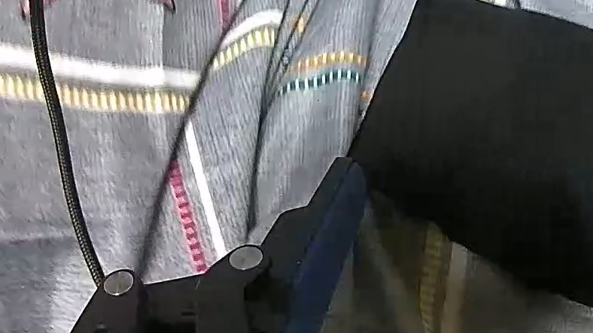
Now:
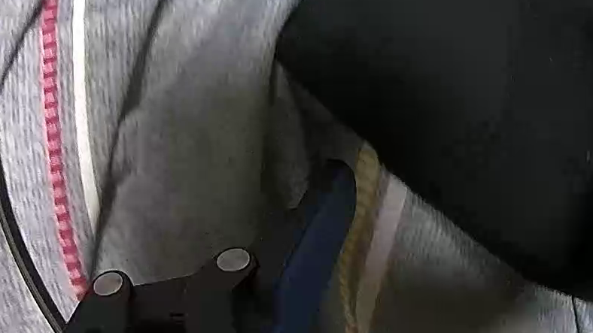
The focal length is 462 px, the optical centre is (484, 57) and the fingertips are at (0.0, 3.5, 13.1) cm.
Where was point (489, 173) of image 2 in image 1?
[526, 227]
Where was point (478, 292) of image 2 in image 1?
[538, 319]
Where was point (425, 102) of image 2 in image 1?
[466, 185]
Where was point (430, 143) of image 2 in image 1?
[474, 210]
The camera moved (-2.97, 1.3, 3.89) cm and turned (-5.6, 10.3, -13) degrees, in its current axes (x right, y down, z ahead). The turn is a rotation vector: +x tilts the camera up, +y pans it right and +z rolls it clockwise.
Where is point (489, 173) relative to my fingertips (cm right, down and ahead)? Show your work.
Same point in image 1: (526, 227)
Lens distortion: small
Corrected for the turn = (526, 227) rotated by (5.6, -10.3, 13) degrees = (410, 174)
Parallax in x = 410 - 489 = -79 px
Pixels from centre = 410 - 484 = -74 px
Depth = (focal length * move right - pixels from centre * move ahead) / parallax = (462 * (-2.97) - (-74) * 3.89) / (-79) = (-1372.14 - (-287.86)) / (-79) = -1084.28 / (-79) = 13.7 cm
Right of the camera = (x - centre x) * depth / focal length = (489 - 484) * 13.7 / 462 = 0.1 cm
Down from the camera = (y - centre y) * depth / focal length = (173 - 57) * 13.7 / 462 = 3.4 cm
From the fingertips = (right, down, depth) - fingertips = (0.1, 3.4, 13.7) - (0.0, 3.5, 13.1) = (0.1, -0.1, 0.6) cm
Would closing now pinch that exact spot? maybe
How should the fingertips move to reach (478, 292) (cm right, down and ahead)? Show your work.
Same point in image 1: (538, 319)
Lens distortion: noticeable, but triangulation still works here
Corrected for the turn = (538, 319) rotated by (5.6, -10.3, 13) degrees = (402, 260)
Parallax in x = 402 - 478 = -76 px
Pixels from centre = 402 - 484 = -82 px
Depth = (focal length * move right - pixels from centre * move ahead) / parallax = (462 * (-2.97) - (-82) * 3.89) / (-76) = (-1372.14 - (-318.98)) / (-76) = -1053.16 / (-76) = 13.9 cm
Right of the camera ~ -0.2 cm
Down from the camera ~ 7.8 cm
From the fingertips = (right, down, depth) - fingertips = (-0.2, 7.8, 13.9) - (0.0, 3.5, 13.1) = (-0.2, 4.3, 0.8) cm
Would closing now pinch that exact spot? no
